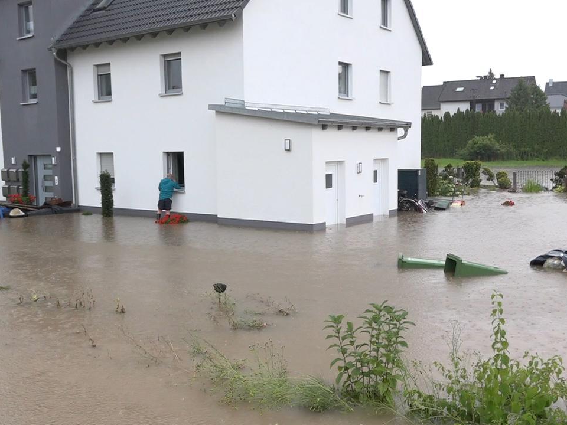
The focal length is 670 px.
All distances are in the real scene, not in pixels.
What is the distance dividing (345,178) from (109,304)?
10.5 m

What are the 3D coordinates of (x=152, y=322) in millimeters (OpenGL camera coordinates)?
(-1742, -1460, -8855)

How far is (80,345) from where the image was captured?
25.8 feet

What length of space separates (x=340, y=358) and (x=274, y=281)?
4.70 meters

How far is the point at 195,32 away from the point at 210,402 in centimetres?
1581

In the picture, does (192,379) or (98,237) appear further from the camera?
(98,237)

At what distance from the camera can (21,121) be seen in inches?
999

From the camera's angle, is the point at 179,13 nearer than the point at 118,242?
No

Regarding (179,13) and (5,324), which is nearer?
(5,324)

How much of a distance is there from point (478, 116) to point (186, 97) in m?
41.0

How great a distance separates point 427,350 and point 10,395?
4.29 metres

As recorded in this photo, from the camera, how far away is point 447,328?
8.29 metres

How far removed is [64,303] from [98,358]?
293cm

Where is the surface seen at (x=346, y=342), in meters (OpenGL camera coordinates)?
(0.71, -1.47, -7.53)

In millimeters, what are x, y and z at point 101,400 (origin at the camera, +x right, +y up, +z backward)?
(-1676, -1731, -6144)

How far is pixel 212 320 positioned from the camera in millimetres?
8880

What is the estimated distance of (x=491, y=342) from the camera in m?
7.69

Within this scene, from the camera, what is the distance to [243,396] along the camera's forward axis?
6144 millimetres

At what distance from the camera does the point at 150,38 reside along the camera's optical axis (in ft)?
69.5

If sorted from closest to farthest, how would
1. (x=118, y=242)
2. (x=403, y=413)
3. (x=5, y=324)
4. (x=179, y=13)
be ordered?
1. (x=403, y=413)
2. (x=5, y=324)
3. (x=118, y=242)
4. (x=179, y=13)

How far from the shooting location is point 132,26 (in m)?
21.2

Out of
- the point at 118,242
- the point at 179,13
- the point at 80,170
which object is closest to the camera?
the point at 118,242

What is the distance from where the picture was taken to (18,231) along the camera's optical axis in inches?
740
